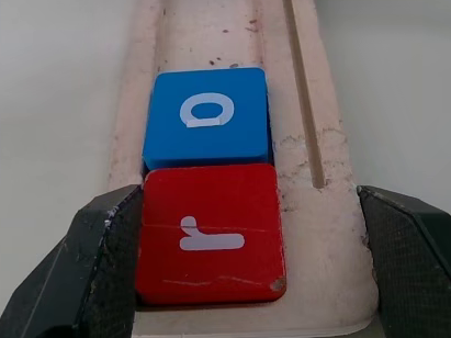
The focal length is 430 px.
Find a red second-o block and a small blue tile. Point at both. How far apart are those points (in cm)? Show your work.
Red second-o block: at (210, 232), depth ≈ 9.7 cm
Small blue tile: at (207, 115), depth ≈ 11.6 cm
Gap across the image ≈ 2.8 cm
Depth gap = 11.6 - 9.7 = 1.9 cm
Total distance = √(gap across the image² + depth gap²) = √(2.8² + 1.9²) = 3.4 cm
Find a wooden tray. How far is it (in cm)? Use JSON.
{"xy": [225, 0], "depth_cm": 15.7}
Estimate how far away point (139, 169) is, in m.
0.114
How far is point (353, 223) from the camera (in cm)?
9.9
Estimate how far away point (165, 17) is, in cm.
15.5
